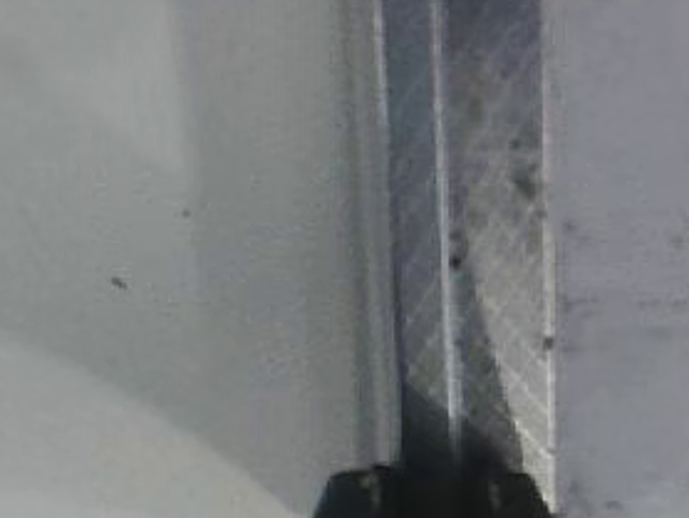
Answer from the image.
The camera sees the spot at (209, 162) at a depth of 11 centimeters.
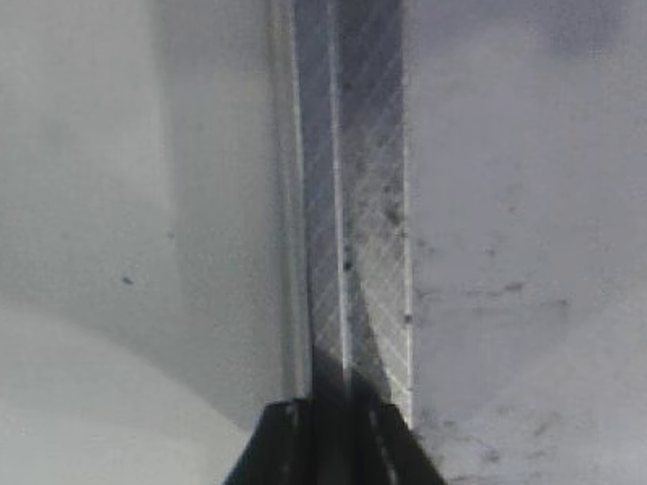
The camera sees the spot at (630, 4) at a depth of 11 centimeters.
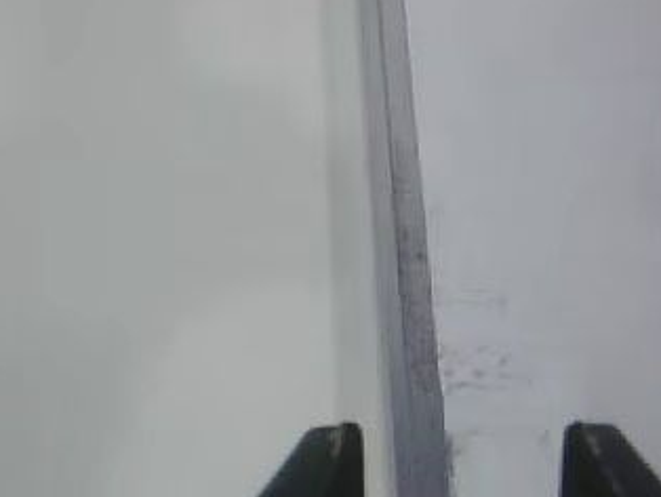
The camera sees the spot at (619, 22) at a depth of 41 centimeters.
